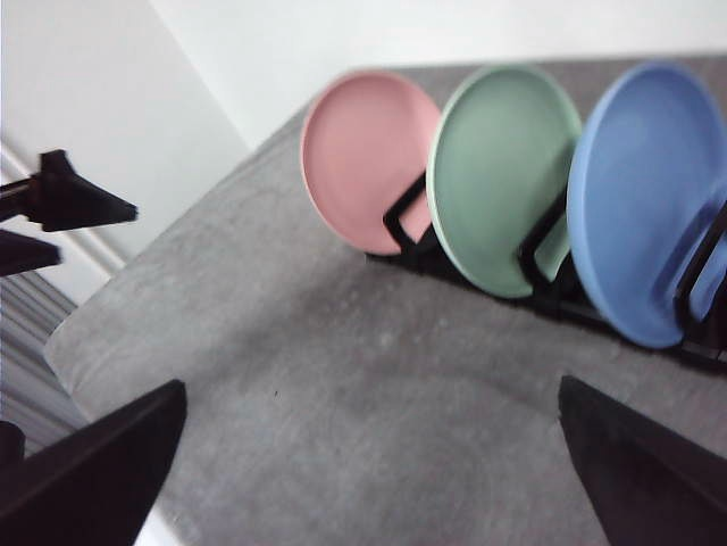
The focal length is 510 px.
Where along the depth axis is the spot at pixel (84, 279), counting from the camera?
1.48 meters
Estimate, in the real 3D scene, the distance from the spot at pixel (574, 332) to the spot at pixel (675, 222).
0.12 meters
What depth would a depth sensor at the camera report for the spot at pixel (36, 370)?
1.45 meters
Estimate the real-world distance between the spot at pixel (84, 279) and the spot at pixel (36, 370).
0.28 meters
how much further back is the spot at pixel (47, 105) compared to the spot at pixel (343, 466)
0.86 meters
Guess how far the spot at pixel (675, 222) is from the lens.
0.40 meters
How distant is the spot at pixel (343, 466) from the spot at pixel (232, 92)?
1.28 meters
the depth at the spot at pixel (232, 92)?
1.46 meters
